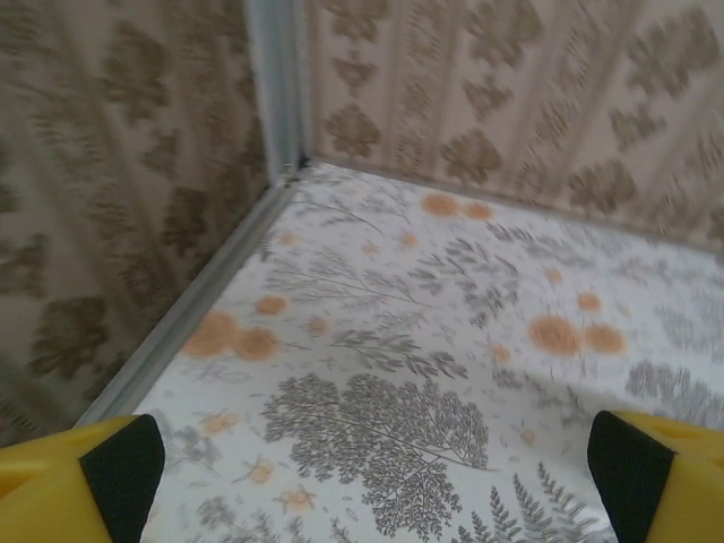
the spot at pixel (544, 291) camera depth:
39.4 cm
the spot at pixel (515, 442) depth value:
30.0 cm
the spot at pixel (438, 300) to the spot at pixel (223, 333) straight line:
18.1 cm
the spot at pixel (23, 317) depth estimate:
28.0 cm
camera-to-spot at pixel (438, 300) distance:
38.2 cm
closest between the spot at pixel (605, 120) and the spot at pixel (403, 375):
the spot at pixel (403, 375)
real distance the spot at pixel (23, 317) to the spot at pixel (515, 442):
33.4 cm
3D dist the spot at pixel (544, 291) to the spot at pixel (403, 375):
15.8 cm
